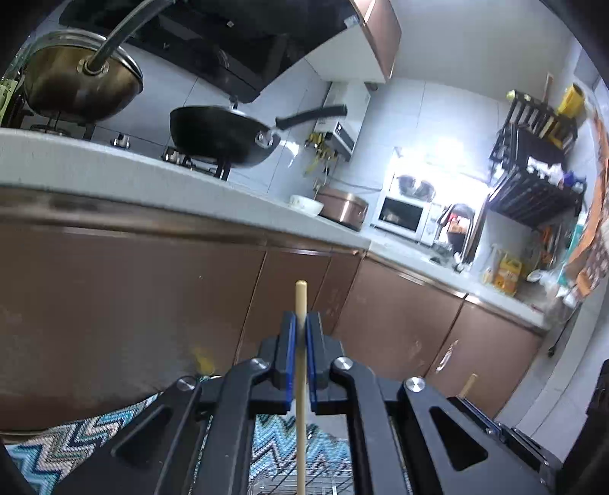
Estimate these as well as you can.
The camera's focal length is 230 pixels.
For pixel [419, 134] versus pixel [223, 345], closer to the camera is pixel [223, 345].
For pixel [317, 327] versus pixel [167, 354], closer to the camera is pixel [317, 327].
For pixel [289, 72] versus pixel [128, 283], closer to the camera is pixel [128, 283].
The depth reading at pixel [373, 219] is 56.2 inches.
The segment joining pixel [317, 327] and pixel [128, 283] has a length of 8.9 inches.
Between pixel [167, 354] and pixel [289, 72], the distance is 49.7 inches.
